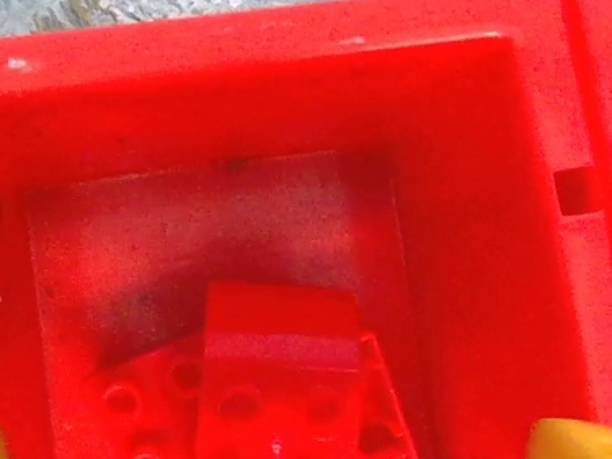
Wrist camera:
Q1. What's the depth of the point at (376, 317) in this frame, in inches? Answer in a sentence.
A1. It's 6.8in away.

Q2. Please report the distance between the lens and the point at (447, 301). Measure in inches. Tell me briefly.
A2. Somewhere near 5.9in.

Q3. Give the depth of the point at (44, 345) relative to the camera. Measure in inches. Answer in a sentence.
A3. It's roughly 6.3in from the lens.

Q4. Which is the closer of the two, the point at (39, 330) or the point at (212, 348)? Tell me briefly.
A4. The point at (212, 348), it seems.

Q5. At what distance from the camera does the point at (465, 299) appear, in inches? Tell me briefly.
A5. 5.5in from the camera.

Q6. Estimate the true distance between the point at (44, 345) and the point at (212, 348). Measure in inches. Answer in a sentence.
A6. It's about 2.2in.

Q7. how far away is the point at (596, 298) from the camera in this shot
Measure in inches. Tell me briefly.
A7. Somewhere near 3.9in.

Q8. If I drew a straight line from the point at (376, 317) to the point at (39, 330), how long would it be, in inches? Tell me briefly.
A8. roughly 3.4in

